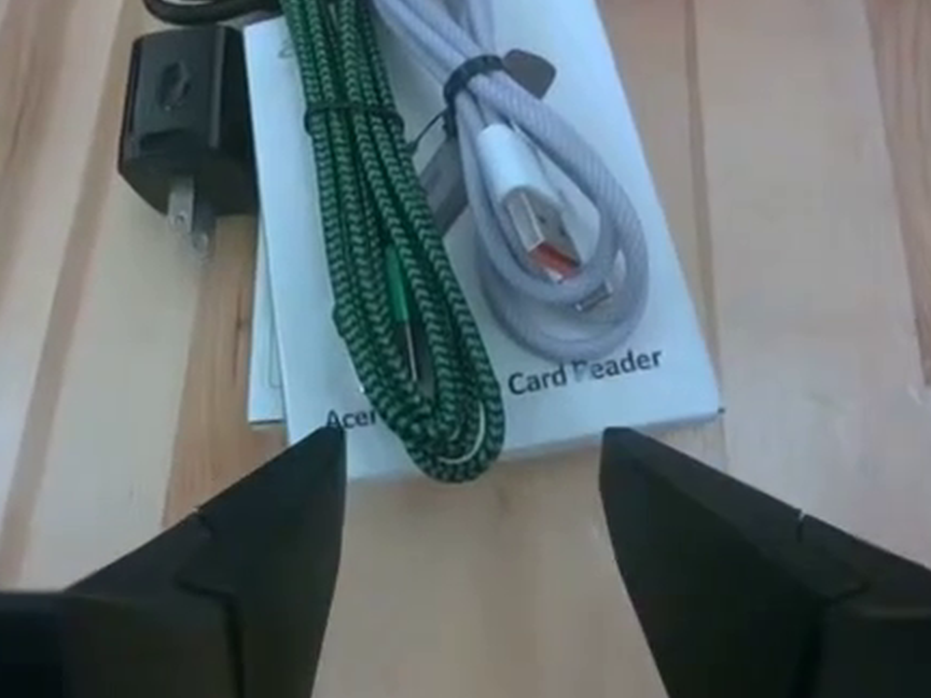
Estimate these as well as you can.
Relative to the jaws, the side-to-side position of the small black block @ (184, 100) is seven centimetres to the left.
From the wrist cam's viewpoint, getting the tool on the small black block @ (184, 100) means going up.
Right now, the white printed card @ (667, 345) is five centimetres from the gripper tips.
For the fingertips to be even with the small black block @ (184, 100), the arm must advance nine centimetres.
